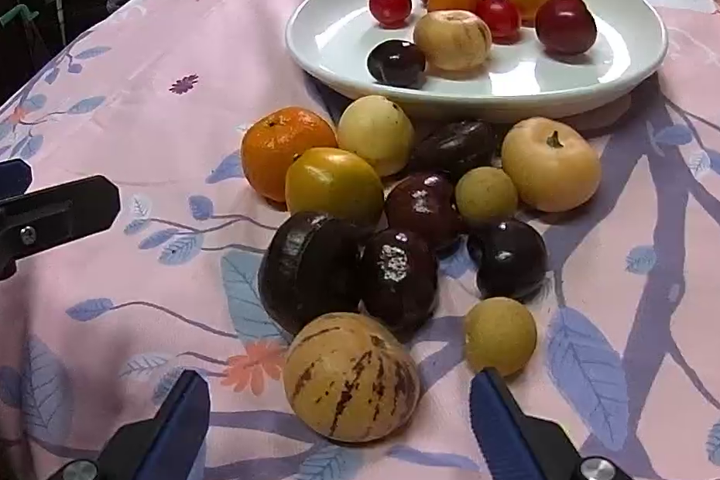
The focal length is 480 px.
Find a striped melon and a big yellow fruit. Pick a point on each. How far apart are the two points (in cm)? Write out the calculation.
Striped melon: at (353, 383), depth ≈ 12.6 cm
Big yellow fruit: at (331, 180), depth ≈ 18.3 cm
Offset in the image plane ≈ 6.4 cm
Depth offset = 18.3 - 12.6 = 5.7 cm
Straight-line distance = sqrt(offset in the image plane^2 + depth offset^2) = sqrt(6.4^2 + 5.7^2) = 8.6 cm
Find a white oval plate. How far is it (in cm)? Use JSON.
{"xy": [331, 30], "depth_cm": 32.5}
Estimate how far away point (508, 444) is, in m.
0.086
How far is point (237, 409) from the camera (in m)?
0.153
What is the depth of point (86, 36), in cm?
50.0
